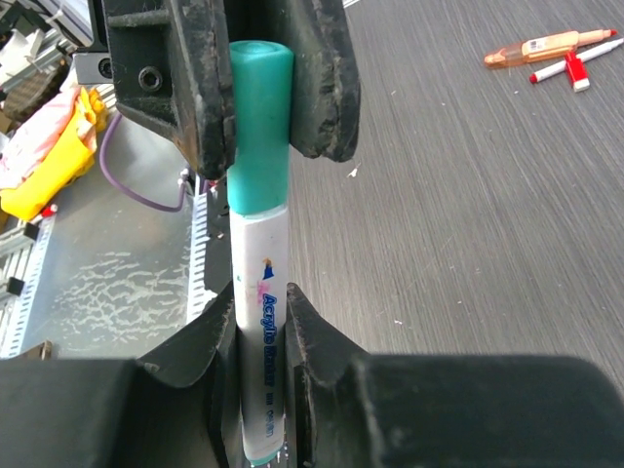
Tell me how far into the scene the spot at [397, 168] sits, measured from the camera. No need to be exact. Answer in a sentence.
Looking through the camera, the spot at [397, 168] is about 49cm away.
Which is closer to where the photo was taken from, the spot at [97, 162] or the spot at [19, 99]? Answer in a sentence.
The nearer to the camera, of the spot at [97, 162] and the spot at [19, 99], is the spot at [97, 162].
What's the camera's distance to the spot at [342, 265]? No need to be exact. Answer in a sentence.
The range from the camera to the spot at [342, 265] is 46cm.
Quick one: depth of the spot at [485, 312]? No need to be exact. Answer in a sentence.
Measured from the camera, the spot at [485, 312] is 38cm away.
